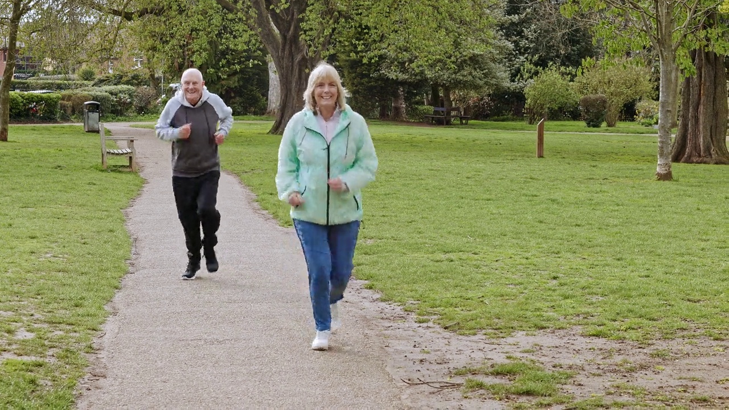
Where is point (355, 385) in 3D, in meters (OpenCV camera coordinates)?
(-0.05, 1.04, 5.37)

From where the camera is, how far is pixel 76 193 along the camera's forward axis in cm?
1533

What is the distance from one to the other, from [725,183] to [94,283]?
563 inches

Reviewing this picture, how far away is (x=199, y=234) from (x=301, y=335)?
8.34 ft

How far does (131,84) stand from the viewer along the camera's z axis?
6006cm

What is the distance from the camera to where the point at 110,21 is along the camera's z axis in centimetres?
3047

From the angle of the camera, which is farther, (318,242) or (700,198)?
(700,198)

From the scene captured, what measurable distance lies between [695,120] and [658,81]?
87.5 feet

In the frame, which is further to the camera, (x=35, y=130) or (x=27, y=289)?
(x=35, y=130)

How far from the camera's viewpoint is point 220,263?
368 inches

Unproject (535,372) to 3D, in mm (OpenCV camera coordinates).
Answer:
(1040, 1019, 5656)

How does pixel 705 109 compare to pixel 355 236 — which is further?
pixel 705 109

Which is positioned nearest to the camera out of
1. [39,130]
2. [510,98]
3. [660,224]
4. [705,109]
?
[660,224]

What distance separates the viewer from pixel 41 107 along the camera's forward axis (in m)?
41.3

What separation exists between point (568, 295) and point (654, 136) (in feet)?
106

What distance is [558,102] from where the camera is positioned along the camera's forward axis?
164 feet

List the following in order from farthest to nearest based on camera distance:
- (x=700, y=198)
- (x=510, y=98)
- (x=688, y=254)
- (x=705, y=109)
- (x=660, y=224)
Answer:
(x=510, y=98), (x=705, y=109), (x=700, y=198), (x=660, y=224), (x=688, y=254)

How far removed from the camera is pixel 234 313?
7125 millimetres

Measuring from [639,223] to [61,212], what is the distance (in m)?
8.02

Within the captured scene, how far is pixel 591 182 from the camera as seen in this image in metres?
18.7

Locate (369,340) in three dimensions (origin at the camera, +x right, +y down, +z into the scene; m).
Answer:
(0.03, 0.95, 6.51)

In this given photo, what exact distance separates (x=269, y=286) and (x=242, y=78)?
156 feet

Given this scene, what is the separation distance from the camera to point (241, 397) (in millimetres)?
5086
